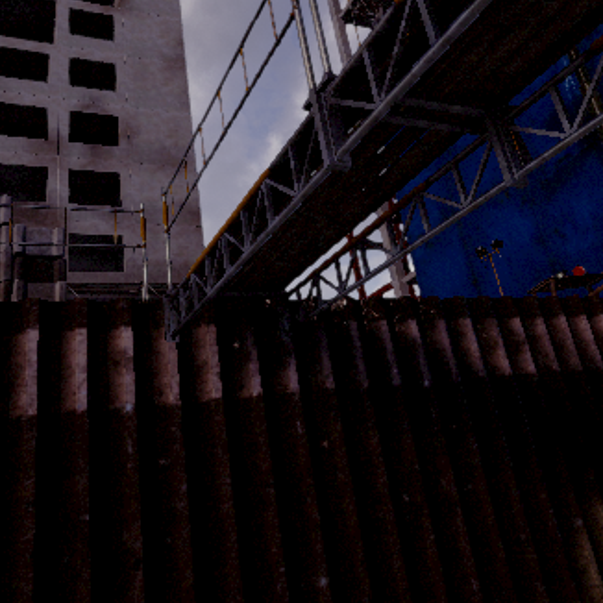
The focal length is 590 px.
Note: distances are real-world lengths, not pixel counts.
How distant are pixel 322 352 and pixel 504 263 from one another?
63.5ft

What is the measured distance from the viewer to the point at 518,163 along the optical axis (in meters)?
4.18

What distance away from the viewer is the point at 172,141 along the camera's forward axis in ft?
117

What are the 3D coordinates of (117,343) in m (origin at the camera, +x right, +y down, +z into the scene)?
(-2.09, 0.44, 6.71)

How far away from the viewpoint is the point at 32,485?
5892 mm

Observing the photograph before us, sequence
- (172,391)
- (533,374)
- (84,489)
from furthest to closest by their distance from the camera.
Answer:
(533,374)
(172,391)
(84,489)

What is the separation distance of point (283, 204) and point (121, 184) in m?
30.6

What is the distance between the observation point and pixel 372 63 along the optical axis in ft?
10.4

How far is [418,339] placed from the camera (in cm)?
852

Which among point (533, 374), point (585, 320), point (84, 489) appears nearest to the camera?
point (84, 489)

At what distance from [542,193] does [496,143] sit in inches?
820

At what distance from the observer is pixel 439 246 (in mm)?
28698

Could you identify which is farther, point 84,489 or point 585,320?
point 585,320

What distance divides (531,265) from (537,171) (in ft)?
12.3

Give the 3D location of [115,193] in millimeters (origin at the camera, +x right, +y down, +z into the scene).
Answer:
(-11823, -6993, 36554)

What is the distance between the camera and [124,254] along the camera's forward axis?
3207 centimetres

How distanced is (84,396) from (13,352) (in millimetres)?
885

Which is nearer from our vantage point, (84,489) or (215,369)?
(84,489)

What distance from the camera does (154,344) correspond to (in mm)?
6955

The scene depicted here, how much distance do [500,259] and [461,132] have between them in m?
22.2

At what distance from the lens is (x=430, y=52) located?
269 cm

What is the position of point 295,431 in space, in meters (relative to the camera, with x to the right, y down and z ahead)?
(-0.09, 1.51, 7.30)
